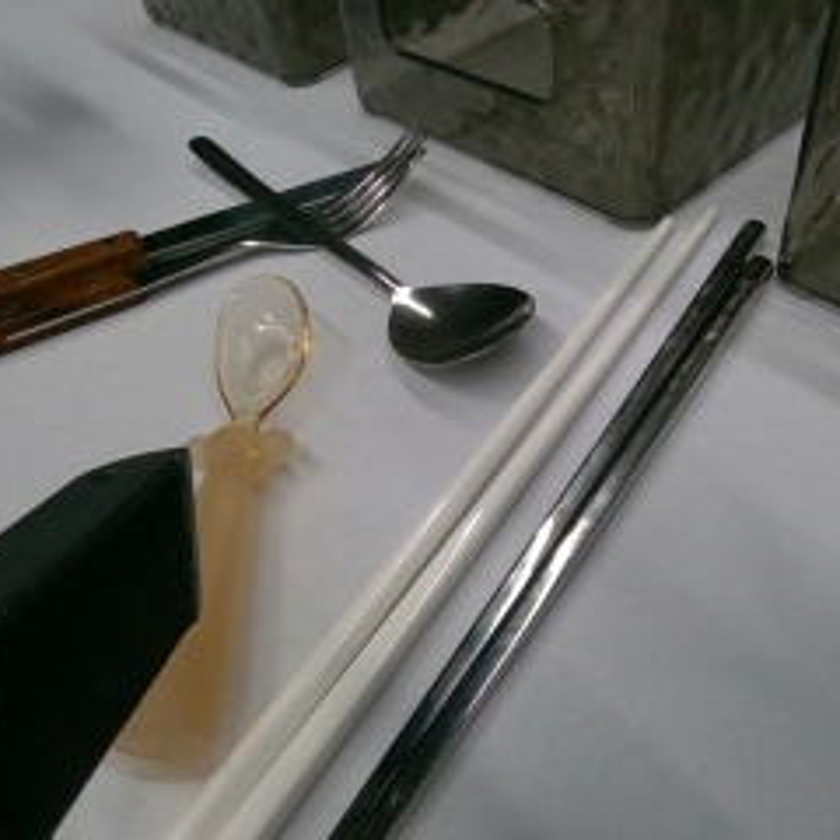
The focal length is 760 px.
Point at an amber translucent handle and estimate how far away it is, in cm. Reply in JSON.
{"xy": [173, 733], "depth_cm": 13.4}
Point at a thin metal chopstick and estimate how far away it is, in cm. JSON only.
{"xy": [579, 516], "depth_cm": 16.8}
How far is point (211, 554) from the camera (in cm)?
16.1
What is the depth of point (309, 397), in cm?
20.4
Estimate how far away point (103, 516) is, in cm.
7.2
